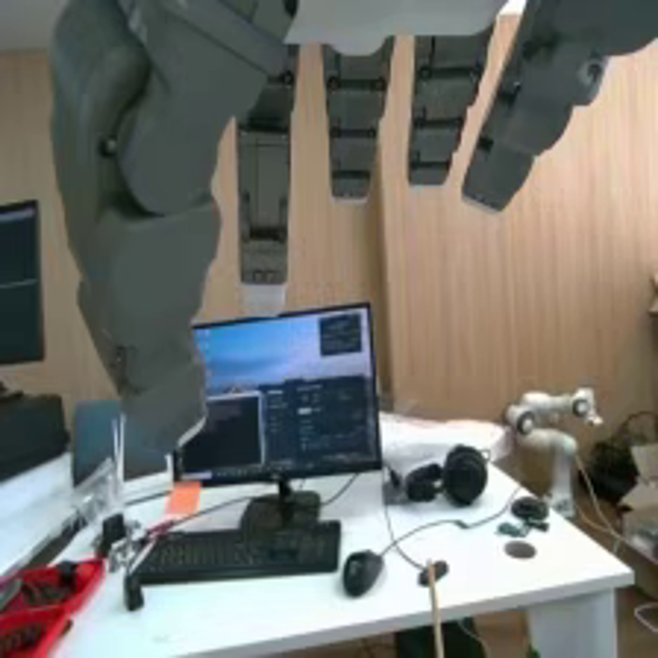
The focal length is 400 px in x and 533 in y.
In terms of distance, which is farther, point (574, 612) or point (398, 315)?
point (398, 315)

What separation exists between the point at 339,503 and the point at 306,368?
29.0 cm

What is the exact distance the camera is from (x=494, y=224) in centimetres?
274.9

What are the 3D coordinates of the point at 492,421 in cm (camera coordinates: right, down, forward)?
(106.7, 47.6, 270.0)

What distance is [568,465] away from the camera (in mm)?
2438

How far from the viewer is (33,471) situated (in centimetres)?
109.8

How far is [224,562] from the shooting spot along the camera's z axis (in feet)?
2.78

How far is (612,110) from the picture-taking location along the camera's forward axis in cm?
283.6

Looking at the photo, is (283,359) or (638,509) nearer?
(283,359)

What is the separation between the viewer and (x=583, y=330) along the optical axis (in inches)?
111.24

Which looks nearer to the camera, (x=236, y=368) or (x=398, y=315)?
(x=236, y=368)

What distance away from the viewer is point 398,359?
2.63 metres

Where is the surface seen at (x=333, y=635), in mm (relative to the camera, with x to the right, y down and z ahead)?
(0, 385, 662)

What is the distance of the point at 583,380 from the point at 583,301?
0.42 metres

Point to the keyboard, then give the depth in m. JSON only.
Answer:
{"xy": [245, 550], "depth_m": 0.876}

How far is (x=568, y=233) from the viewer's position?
283.0 centimetres

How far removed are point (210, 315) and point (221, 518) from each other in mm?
1805

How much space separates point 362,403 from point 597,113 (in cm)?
286.9
